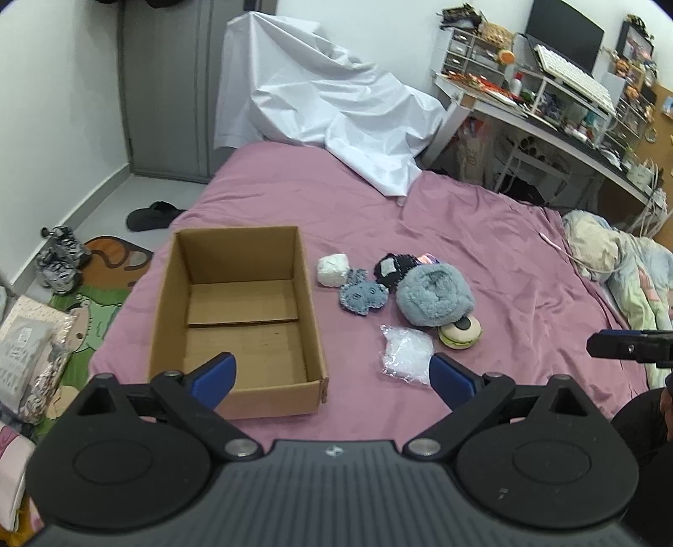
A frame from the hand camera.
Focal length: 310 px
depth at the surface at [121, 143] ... 1.23 meters
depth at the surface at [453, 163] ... 1.10 meters
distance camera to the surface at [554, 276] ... 0.55 meters
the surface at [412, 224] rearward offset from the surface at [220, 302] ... 0.17 meters
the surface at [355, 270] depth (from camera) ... 0.45 meters
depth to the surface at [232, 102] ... 0.76 meters
